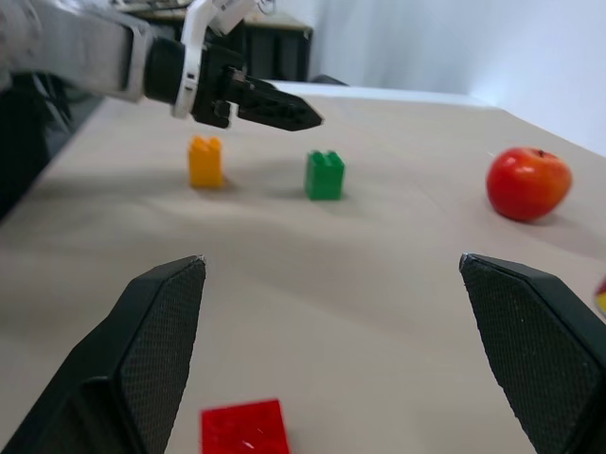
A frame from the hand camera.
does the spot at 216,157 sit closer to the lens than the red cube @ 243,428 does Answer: No.
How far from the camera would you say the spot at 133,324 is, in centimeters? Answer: About 6 centimeters.
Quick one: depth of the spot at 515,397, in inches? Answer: About 3 inches.
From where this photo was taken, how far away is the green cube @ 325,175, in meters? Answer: About 0.35 meters.
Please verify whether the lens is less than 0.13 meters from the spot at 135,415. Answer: Yes.
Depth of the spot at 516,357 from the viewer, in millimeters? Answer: About 78 millimeters.
